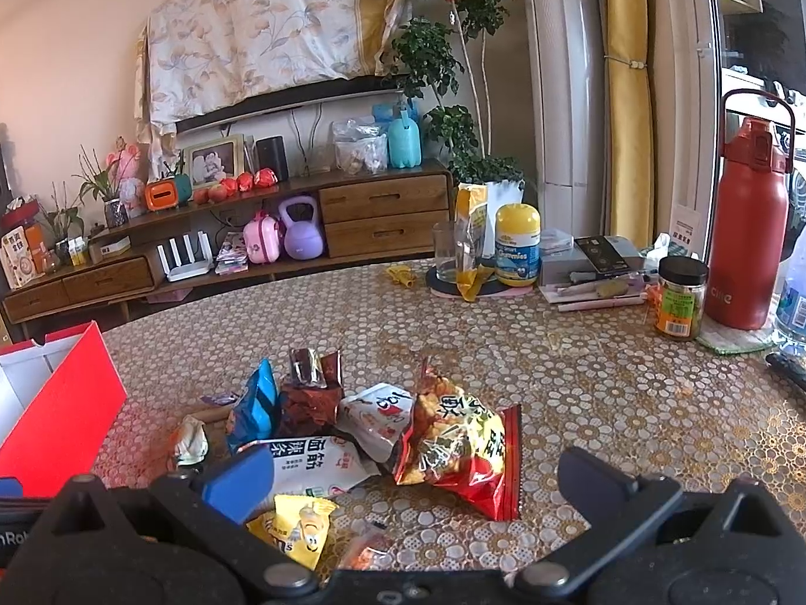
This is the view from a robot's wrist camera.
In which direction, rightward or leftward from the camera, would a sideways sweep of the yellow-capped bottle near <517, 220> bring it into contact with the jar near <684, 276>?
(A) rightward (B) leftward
A
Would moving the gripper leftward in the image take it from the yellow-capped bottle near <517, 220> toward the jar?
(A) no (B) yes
A
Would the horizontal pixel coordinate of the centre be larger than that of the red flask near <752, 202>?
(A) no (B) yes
A
